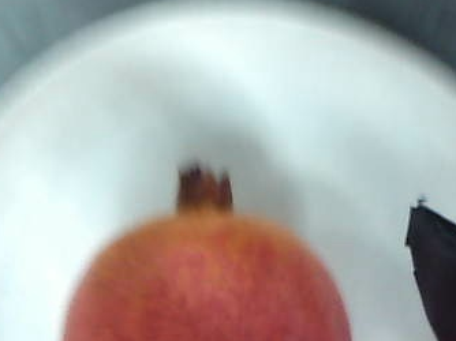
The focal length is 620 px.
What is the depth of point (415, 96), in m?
0.18
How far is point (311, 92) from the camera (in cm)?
19.7
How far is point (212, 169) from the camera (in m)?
0.20
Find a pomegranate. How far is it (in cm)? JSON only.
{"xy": [206, 318], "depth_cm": 13.8}
